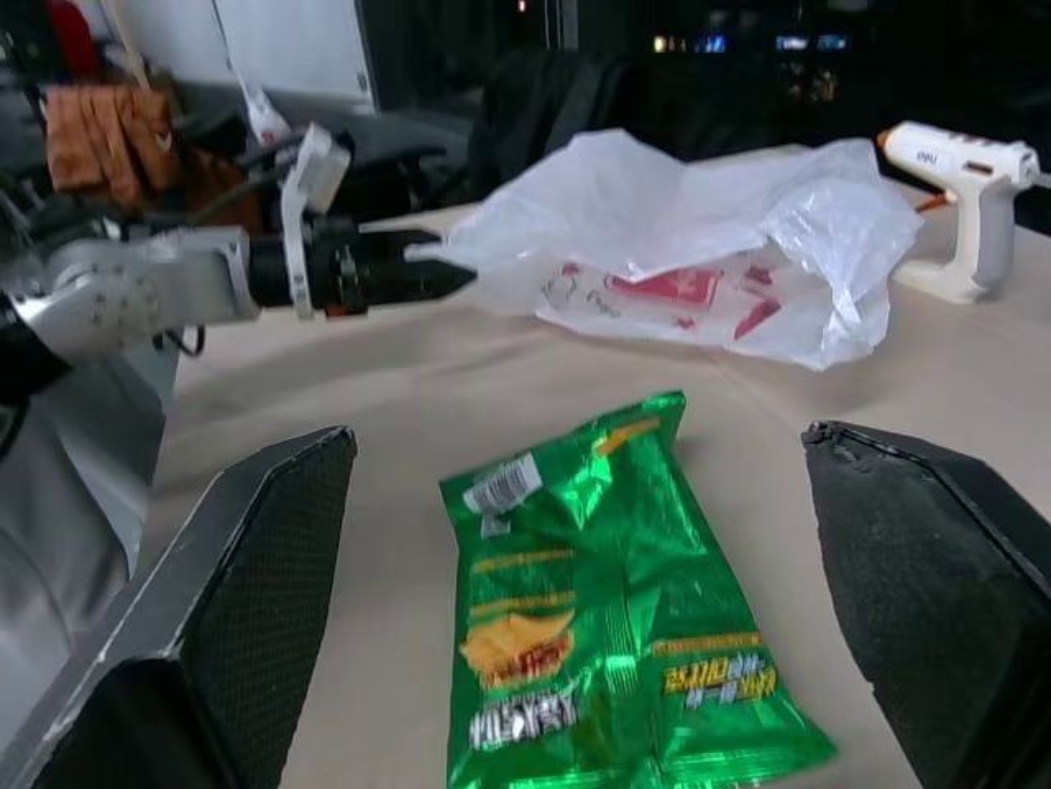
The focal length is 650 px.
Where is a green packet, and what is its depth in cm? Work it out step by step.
Location: (614, 664)
Edge pixels: (454, 695), (735, 579)
Apparent span = sqrt((735 - 454)**2 + (695 - 579)**2) = 304 px
True span ~ 11.5 cm
Depth = focal length * true span / apparent span = 650 * 11.5 / 304 = 24.6 cm
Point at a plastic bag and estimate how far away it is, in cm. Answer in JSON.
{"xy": [739, 247], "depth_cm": 39.0}
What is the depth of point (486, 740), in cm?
22.4
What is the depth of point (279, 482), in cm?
7.4
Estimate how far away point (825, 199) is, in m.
0.374
